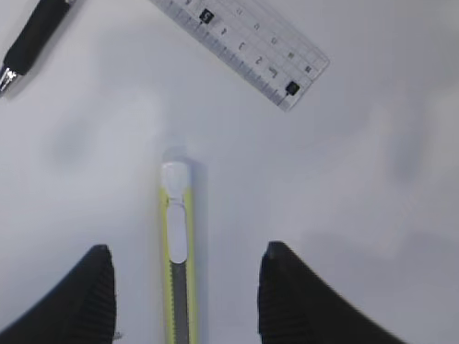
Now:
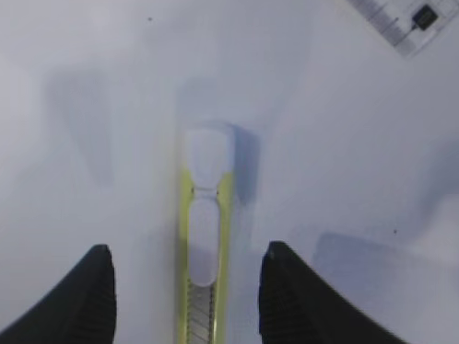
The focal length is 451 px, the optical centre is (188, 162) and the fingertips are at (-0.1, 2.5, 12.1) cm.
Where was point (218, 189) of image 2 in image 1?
[183, 199]
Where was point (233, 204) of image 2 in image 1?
[194, 209]
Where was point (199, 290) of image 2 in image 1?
[177, 266]
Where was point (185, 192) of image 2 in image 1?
[163, 202]
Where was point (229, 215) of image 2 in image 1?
[191, 216]
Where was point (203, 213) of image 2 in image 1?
[175, 215]
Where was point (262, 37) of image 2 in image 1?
[200, 102]
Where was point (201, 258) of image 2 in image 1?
[176, 244]
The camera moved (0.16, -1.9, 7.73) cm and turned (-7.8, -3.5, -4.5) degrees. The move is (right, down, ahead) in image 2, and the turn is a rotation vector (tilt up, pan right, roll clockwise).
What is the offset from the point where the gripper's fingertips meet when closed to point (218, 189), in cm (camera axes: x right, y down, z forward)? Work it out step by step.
In image 1: (183, 199)
Lens distortion: small
Without the rotation = (183, 199) rotated by (7.8, 3.5, 4.5) degrees = (210, 138)
Parallax in y = 138 - 189 = -51 px
Pixels from centre = 138 - 162 = -24 px
Depth = (focal length * move down - pixels from centre * move ahead) / parallax = (451 * (-1.9) - (-24) * 7.73) / (-51) = (-856.9 - (-185.52)) / (-51) = -671.38 / (-51) = 13.2 cm
Right of the camera = (x - centre x) * depth / focal length = (218 - 188) * 13.2 / 451 = 0.9 cm
Down from the camera = (y - centre y) * depth / focal length = (189 - 162) * 13.2 / 451 = 0.8 cm
Offset = (right, down, depth) - fingertips = (0.9, 0.8, 13.2) - (-0.1, 2.5, 12.1) = (1.0, -1.7, 1.1) cm
Between the fingers? no
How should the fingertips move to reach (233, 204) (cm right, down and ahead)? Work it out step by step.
In image 1: (194, 209)
Lens distortion: small
Without the rotation = (194, 209) rotated by (7.8, 3.5, 4.5) degrees = (220, 149)
Parallax in y = 149 - 204 = -55 px
Pixels from centre = 149 - 162 = -13 px
Depth = (focal length * move down - pixels from centre * move ahead) / parallax = (451 * (-1.9) - (-13) * 7.73) / (-55) = (-856.9 - (-100.49)) / (-55) = -756.41 / (-55) = 13.8 cm
Right of the camera = (x - centre x) * depth / focal length = (233 - 188) * 13.8 / 451 = 1.4 cm
Down from the camera = (y - centre y) * depth / focal length = (204 - 162) * 13.8 / 451 = 1.3 cm
Offset = (right, down, depth) - fingertips = (1.4, 1.3, 13.8) - (-0.1, 2.5, 12.1) = (1.5, -1.2, 1.7) cm
Between the fingers? no
